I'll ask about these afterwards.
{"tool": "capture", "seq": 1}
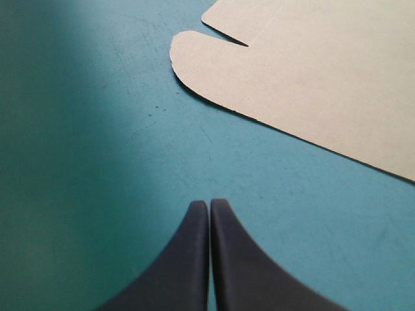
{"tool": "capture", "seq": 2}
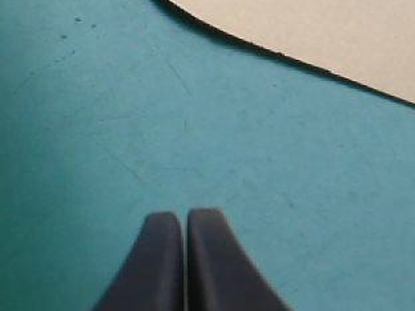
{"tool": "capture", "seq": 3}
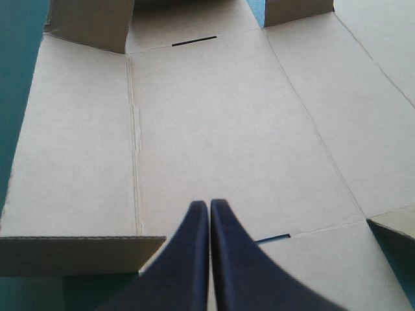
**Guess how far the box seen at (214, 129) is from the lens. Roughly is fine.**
Around 31 cm.

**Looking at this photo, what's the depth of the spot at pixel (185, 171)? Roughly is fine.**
Somewhere near 29 cm.

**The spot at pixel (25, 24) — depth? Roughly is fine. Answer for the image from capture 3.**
Around 45 cm.

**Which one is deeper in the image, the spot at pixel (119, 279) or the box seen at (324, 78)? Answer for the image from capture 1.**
The box seen at (324, 78) is the more distant one.

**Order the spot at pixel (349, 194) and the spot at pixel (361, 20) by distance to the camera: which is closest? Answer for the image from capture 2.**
The nearer one is the spot at pixel (349, 194).

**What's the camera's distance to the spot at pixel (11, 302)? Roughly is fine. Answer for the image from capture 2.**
It's about 25 cm away.

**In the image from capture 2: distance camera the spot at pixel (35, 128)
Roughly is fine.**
The depth is 29 cm.

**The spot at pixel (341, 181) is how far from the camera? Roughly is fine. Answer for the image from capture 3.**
About 27 cm from the camera.

